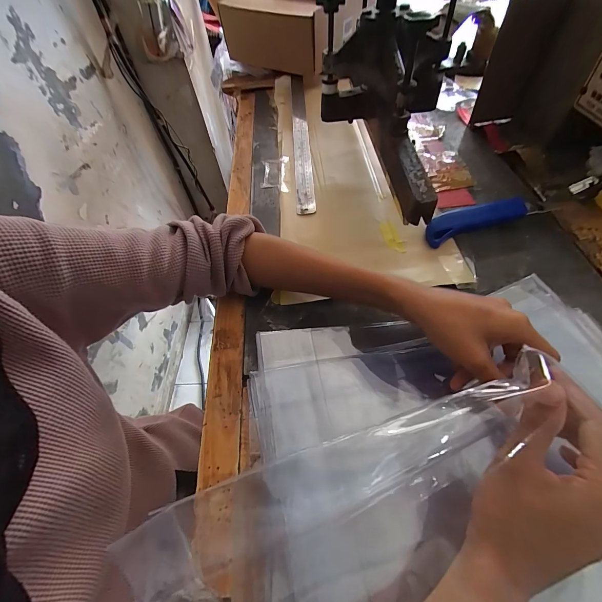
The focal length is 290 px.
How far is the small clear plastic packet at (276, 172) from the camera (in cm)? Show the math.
Opposite edges: (283, 155), (283, 192)
Physical size ≈ 6.0 cm
Size in the image = 192 - 155 = 37 px
Distance from the camera = focal length · physical size / size in the image = 290 · 6.0 / 37 = 47.0 cm
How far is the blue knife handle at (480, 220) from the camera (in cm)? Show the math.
Opposite edges: (425, 236), (524, 200)
Physical size ≈ 13.2 cm
Size in the image = √((524 - 425)² + (236 - 200)²) = 105 px
Distance from the camera = focal length · physical size / size in the image = 290 · 13.2 / 105 = 36.5 cm
